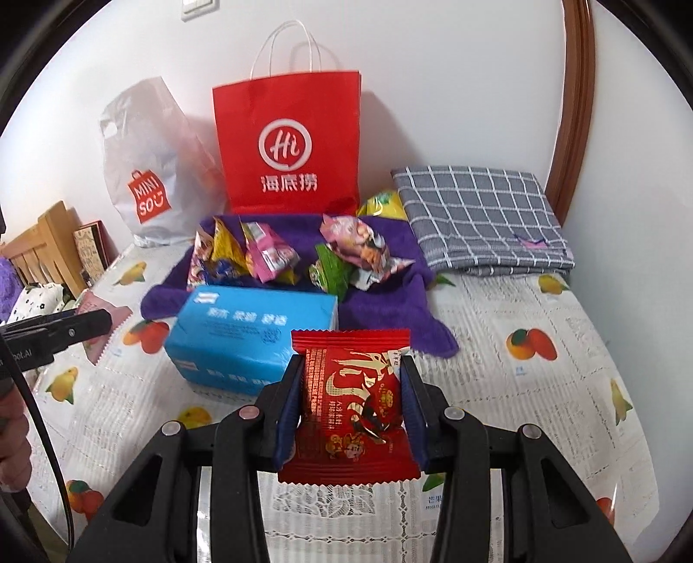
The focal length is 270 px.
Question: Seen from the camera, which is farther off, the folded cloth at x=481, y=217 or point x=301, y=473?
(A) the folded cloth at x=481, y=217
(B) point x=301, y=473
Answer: (A) the folded cloth at x=481, y=217

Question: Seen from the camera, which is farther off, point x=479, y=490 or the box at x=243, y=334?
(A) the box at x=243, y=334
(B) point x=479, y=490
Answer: (A) the box at x=243, y=334

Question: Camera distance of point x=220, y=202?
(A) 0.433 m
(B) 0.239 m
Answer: (A) 0.433 m

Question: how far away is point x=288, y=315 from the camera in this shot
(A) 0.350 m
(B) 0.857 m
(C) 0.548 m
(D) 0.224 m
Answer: (D) 0.224 m

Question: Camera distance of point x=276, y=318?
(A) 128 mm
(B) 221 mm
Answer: (B) 221 mm

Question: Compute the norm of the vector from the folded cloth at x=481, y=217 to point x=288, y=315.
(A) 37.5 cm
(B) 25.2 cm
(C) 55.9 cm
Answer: (A) 37.5 cm

